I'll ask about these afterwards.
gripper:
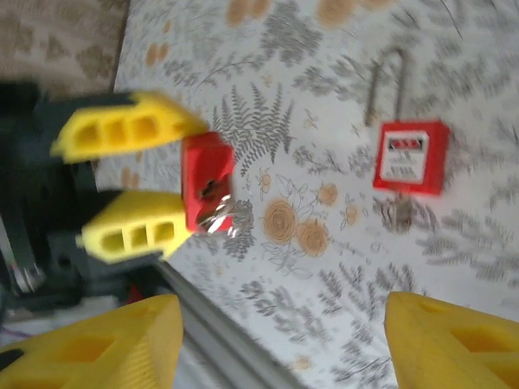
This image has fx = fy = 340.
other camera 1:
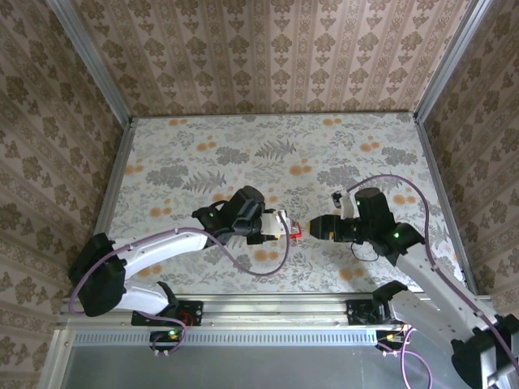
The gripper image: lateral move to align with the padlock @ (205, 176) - 3.2 centimetres to the left.
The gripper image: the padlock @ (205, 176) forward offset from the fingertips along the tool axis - 6.0 centimetres.
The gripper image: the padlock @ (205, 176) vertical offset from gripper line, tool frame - 1.3 centimetres up.
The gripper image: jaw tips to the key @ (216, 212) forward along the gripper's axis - 5.9 centimetres.
